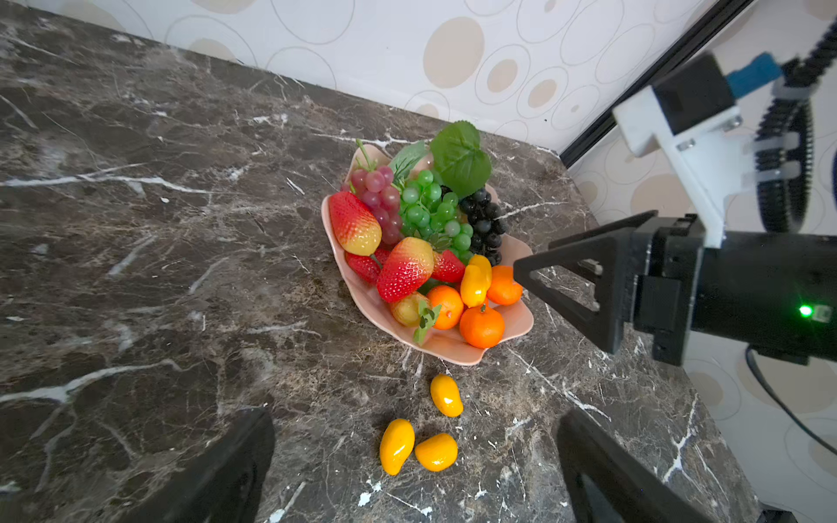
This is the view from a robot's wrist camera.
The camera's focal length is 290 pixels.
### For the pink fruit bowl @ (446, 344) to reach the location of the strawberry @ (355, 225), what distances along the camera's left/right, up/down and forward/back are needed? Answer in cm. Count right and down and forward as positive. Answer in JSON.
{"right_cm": -8, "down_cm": -10, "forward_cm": -3}

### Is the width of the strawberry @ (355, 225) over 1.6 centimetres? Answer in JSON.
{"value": true}

